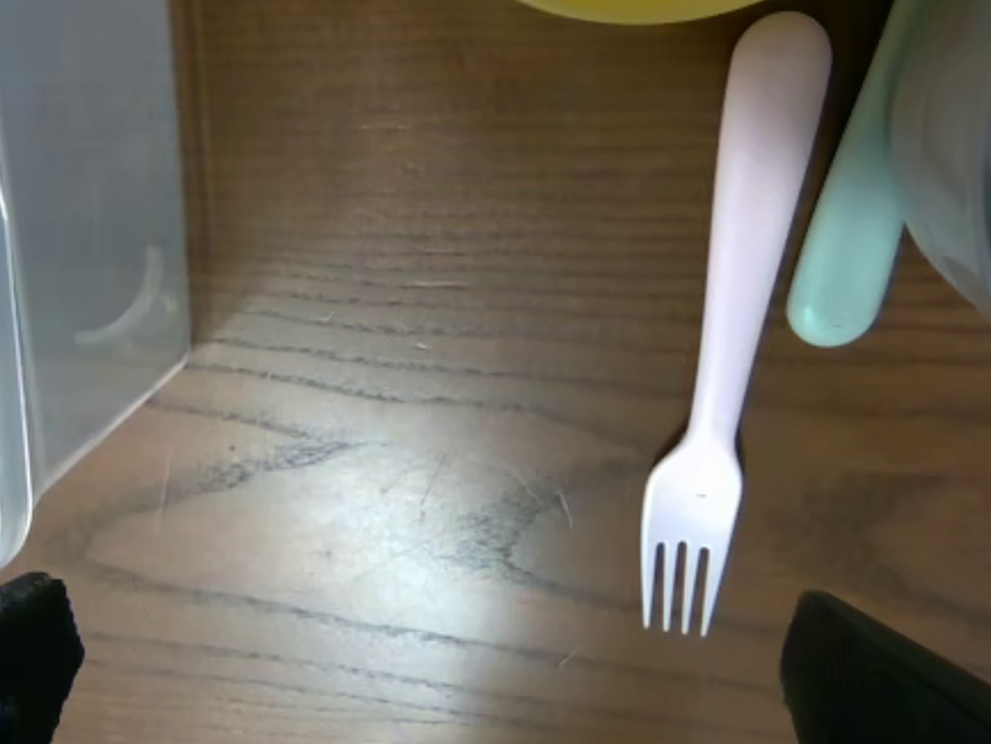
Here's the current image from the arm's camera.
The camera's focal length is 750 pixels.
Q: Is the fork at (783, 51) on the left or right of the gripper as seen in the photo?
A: That's right.
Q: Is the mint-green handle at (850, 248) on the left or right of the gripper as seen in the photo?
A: That's right.
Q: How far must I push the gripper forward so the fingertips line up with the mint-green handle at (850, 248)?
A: 10.0 centimetres along the approach axis.
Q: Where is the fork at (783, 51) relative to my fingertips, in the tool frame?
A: The fingertips will meet the fork at (783, 51) after a gripper-frame move of 8.1 centimetres to the right, 6.8 centimetres up and 10.9 centimetres forward.
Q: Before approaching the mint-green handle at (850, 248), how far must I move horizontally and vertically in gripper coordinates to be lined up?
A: It's 10.2 centimetres to the right and 2.5 centimetres up in the gripper's frame.
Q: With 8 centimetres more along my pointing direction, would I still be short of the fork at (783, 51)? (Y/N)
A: Y
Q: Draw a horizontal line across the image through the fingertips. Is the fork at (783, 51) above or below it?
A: In the image, the fork at (783, 51) is above the fingertips.
